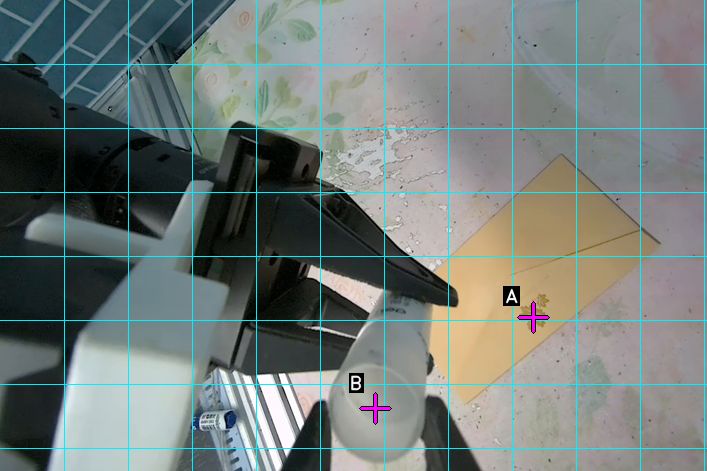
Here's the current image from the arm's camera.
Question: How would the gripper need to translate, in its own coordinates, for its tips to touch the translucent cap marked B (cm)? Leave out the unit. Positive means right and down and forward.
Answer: [0.2, -0.9, -0.4]

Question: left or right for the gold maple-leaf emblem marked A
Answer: right

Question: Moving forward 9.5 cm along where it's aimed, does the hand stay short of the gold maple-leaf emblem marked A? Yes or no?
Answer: yes

